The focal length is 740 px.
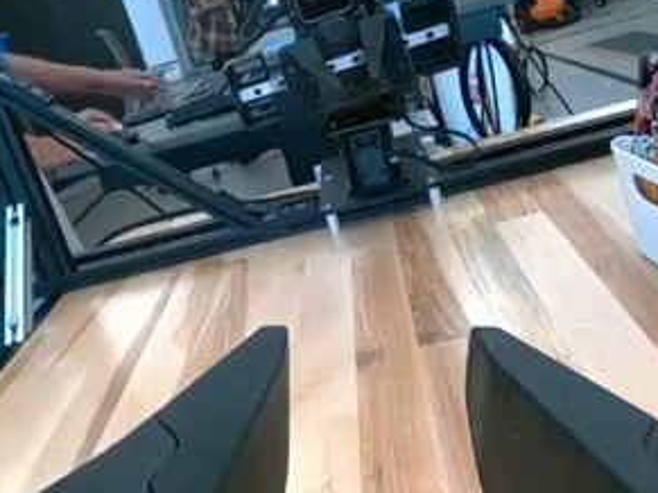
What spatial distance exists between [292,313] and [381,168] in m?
0.220

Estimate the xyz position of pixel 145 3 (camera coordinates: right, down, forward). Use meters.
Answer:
(-1.035, -1.372, 4.059)

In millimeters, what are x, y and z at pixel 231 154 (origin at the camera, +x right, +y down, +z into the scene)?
(-183, -172, 1362)

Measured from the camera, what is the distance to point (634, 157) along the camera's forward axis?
47.2cm

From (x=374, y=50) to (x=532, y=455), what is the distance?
52.0cm

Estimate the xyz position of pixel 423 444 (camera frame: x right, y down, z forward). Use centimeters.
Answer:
(4.8, 10.1, 37.4)

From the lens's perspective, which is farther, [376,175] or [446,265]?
[376,175]

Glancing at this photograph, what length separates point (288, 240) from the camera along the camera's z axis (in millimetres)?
672

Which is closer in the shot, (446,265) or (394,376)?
(394,376)

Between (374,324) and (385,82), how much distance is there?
209 mm

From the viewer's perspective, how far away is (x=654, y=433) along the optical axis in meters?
0.073

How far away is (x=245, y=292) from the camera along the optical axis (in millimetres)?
592

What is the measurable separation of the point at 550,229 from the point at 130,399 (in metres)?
0.331

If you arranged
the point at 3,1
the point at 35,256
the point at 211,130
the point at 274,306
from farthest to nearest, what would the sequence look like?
the point at 3,1, the point at 211,130, the point at 35,256, the point at 274,306

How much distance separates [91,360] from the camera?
0.550m

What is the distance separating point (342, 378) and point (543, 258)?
0.178m

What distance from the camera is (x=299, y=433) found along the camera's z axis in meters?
0.407

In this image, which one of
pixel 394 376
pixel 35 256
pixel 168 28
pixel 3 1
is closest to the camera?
pixel 394 376

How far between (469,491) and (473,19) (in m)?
1.128

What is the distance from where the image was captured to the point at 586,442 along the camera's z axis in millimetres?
70

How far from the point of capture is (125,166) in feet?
2.606

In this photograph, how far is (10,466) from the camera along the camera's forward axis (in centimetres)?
44.4

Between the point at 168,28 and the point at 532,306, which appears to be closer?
the point at 532,306
